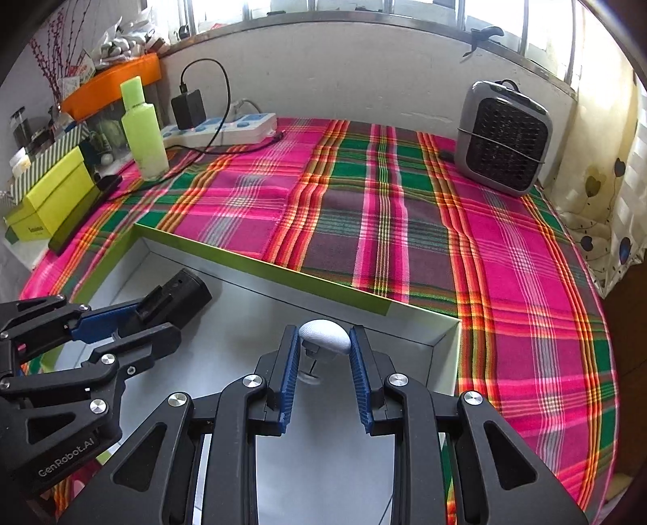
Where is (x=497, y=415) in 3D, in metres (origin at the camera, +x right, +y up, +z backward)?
(0.055, -0.045, -0.053)

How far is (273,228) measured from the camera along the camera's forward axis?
20.1cm

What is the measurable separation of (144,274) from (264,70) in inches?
18.29

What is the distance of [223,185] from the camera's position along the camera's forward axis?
9.66 inches

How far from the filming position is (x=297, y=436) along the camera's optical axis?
0.107 metres

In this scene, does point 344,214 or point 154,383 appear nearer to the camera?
point 154,383

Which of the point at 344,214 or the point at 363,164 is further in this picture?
the point at 363,164

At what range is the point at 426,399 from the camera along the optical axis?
0.067 m

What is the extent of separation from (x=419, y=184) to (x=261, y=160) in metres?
0.186

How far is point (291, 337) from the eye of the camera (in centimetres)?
10.8

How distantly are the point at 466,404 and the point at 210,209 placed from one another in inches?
9.60

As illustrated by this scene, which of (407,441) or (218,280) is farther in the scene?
(218,280)

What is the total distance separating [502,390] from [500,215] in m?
0.193

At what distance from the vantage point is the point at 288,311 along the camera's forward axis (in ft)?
0.494

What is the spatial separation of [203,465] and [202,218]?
201mm

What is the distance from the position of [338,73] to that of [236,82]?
0.219 m

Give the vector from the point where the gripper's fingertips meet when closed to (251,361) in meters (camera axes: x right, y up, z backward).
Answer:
(-0.041, -0.015, -0.003)

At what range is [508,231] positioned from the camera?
202 mm

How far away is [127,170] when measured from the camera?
0.321 m

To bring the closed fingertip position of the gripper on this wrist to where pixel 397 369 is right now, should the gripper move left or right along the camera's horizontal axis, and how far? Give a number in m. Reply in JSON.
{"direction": "right", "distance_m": 0.041}

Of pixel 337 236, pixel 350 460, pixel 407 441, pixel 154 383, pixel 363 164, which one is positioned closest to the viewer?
pixel 407 441

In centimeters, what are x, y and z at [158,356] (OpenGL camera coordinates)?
(-8.8, -4.6, -10.8)

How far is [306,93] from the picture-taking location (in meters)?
0.409

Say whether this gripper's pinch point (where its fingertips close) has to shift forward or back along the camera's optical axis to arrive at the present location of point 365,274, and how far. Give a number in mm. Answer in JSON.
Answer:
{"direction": "forward", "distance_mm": 42}

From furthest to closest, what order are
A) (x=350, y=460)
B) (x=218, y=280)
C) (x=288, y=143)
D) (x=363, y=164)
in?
(x=288, y=143), (x=363, y=164), (x=218, y=280), (x=350, y=460)

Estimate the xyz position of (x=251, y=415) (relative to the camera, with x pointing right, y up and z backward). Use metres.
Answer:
(-0.022, -0.045, -0.067)

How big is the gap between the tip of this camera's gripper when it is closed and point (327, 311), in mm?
20
